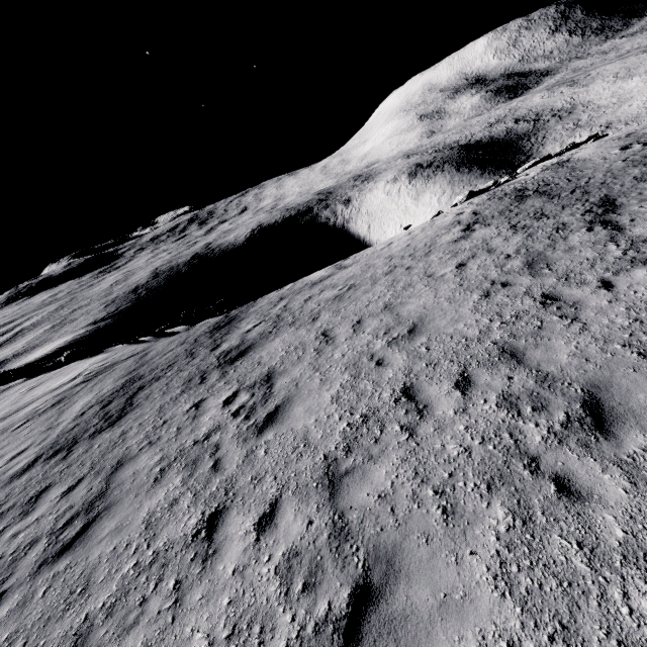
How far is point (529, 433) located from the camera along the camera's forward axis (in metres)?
4.70

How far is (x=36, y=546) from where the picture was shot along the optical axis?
640 centimetres

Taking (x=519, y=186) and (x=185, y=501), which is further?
(x=519, y=186)

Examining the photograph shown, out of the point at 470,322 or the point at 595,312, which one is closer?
the point at 595,312

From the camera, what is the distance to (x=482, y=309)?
7.91 m

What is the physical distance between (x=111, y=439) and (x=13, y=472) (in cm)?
337

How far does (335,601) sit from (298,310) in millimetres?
9549

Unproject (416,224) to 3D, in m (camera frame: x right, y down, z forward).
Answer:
(21.00, -22.38, 73.44)

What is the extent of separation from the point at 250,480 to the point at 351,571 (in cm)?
253

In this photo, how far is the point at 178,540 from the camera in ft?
17.4

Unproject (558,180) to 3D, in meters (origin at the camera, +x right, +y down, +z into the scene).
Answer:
(10.85, -6.61, 14.94)

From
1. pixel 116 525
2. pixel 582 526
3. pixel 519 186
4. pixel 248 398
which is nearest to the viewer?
pixel 582 526

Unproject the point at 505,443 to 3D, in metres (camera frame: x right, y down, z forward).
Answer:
(2.65, 1.74, 4.70)

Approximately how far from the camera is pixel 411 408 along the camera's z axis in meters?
5.95

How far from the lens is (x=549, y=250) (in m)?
9.30

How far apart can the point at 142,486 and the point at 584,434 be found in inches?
315

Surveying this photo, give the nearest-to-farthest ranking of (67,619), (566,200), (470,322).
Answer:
(67,619), (470,322), (566,200)

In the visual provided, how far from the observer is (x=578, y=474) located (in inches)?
157

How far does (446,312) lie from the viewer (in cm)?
841

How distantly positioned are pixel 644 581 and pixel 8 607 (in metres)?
8.87

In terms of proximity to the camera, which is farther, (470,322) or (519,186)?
(519,186)

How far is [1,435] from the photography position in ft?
41.3

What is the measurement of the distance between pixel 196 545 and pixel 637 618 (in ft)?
17.5
